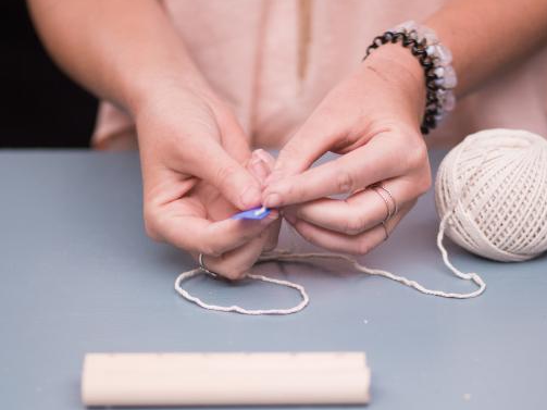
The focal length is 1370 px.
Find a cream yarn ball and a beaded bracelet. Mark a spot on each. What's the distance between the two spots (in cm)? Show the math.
Cream yarn ball: pixel (506, 195), depth: about 80.7 cm
Beaded bracelet: pixel (431, 67), depth: about 89.3 cm
Offset in the image plane: about 9.2 cm
Depth offset = 89.3 - 80.7 = 8.6 cm
Straight-line distance = sqrt(offset in the image plane^2 + depth offset^2) = sqrt(9.2^2 + 8.6^2) = 12.6 cm
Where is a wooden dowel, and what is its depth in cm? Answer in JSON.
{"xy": [225, 379], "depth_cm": 70.6}
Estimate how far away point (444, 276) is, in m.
0.82
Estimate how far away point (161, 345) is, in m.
0.75
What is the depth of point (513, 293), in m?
0.80
